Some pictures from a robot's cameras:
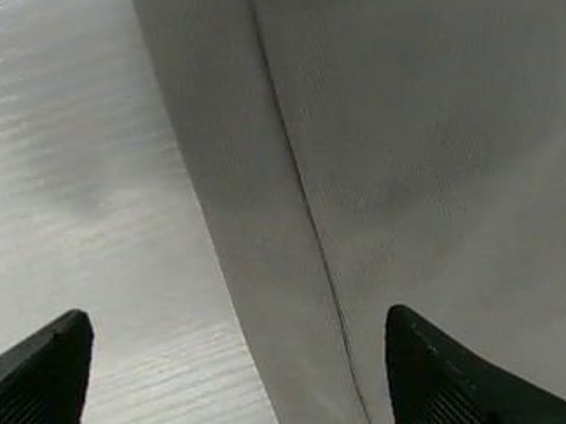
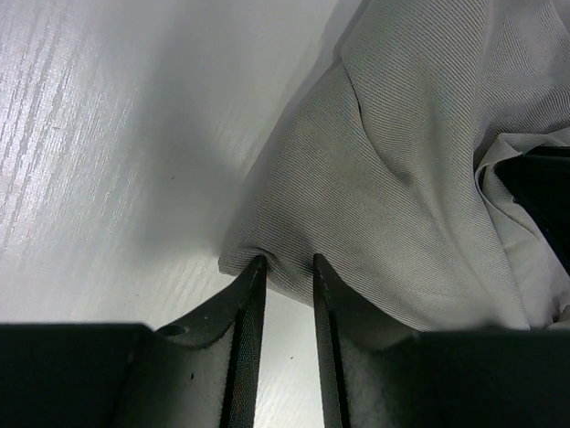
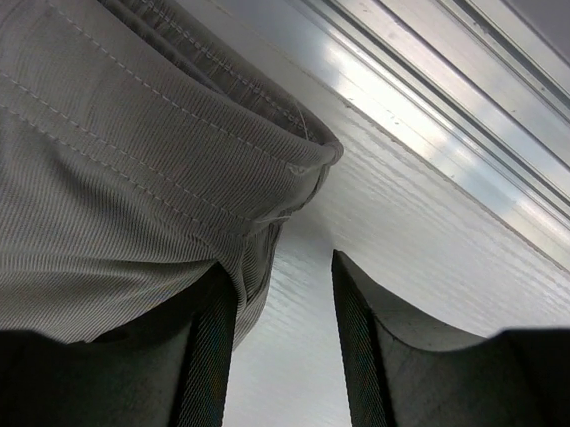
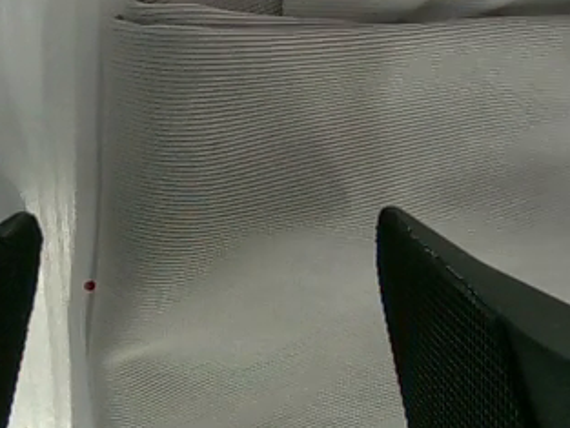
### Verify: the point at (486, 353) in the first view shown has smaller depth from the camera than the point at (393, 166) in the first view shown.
No.

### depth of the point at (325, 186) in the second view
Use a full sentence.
The distance between the lens and the point at (325, 186) in the second view is 15.9 centimeters.

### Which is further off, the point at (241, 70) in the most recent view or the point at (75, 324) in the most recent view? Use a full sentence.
For the point at (241, 70) in the most recent view versus the point at (75, 324) in the most recent view, the deeper object is the point at (75, 324) in the most recent view.

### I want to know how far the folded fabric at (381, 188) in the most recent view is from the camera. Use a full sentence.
The distance from the camera to the folded fabric at (381, 188) in the most recent view comes out to 18.0 centimeters.

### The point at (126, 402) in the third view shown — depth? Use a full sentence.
The distance from the camera to the point at (126, 402) in the third view shown comes out to 5.3 centimeters.

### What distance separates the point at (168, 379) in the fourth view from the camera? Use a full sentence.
The point at (168, 379) in the fourth view is at a depth of 18.0 centimeters.

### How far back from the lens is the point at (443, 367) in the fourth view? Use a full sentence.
The z-distance from the camera to the point at (443, 367) in the fourth view is 11.1 centimeters.

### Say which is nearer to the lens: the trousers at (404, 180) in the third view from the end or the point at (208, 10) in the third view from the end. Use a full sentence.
Depth-wise, of the trousers at (404, 180) in the third view from the end and the point at (208, 10) in the third view from the end, the nearer is the point at (208, 10) in the third view from the end.

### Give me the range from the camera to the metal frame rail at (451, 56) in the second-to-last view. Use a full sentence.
In camera coordinates, the metal frame rail at (451, 56) in the second-to-last view has a depth of 13.3 centimeters.

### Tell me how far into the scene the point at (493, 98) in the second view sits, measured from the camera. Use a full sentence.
From where the picture was taken, the point at (493, 98) in the second view is about 17.5 centimeters away.

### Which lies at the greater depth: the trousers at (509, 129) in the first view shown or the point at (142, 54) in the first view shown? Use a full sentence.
Between the trousers at (509, 129) in the first view shown and the point at (142, 54) in the first view shown, the more distant from the lens is the trousers at (509, 129) in the first view shown.

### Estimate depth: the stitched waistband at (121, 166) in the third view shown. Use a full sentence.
The depth of the stitched waistband at (121, 166) in the third view shown is 11.6 centimeters.

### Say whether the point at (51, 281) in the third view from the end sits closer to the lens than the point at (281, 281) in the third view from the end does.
Yes.

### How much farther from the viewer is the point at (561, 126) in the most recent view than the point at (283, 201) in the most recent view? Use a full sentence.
The distance from the camera to the point at (561, 126) in the most recent view minus the distance to the point at (283, 201) in the most recent view comes out to 4.9 centimeters.

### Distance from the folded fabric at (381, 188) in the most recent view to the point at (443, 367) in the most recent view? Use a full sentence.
The Euclidean distance from the point at (443, 367) in the most recent view to the folded fabric at (381, 188) in the most recent view measures 7.5 centimeters.

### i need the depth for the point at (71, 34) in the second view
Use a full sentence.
The z-distance from the camera to the point at (71, 34) in the second view is 11.2 centimeters.

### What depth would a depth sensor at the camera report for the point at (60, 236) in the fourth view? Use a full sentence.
The distance from the camera to the point at (60, 236) in the fourth view is 15.4 centimeters.

